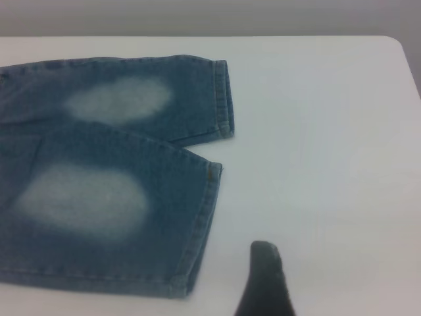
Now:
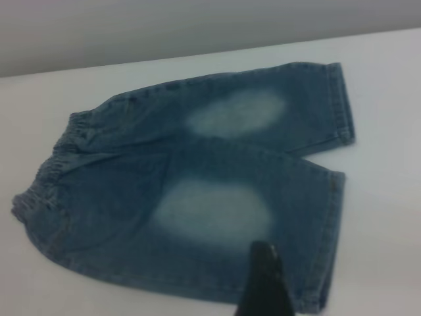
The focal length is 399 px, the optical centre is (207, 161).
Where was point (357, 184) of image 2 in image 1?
[232, 175]
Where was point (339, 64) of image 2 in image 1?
[225, 61]
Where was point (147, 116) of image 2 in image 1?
[20, 95]
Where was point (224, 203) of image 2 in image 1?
[100, 189]
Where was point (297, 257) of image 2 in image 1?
[170, 244]
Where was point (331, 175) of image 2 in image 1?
[209, 165]
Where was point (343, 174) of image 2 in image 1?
[221, 165]
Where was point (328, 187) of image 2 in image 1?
[205, 177]
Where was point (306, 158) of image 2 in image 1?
[187, 148]
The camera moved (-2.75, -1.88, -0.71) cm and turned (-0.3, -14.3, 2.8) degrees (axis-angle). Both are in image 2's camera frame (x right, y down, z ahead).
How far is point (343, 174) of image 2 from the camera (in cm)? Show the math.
Same point in image 1: (221, 165)
Lens distortion: small
Corrected for the turn = (221, 165) rotated by (0.3, 14.3, -2.8) degrees = (324, 160)
Shift in x = 324 − 343 = -19 px
Pixels from centre = 324 − 207 = 117 px
Depth = (focal length × move right − pixels from centre × move ahead) / shift = (399 × (-2.75) − 117 × (-0.71)) / (-19) = (-1097.25 − (-83.07)) / (-19) = -1014.18 / (-19) = 53.4 cm
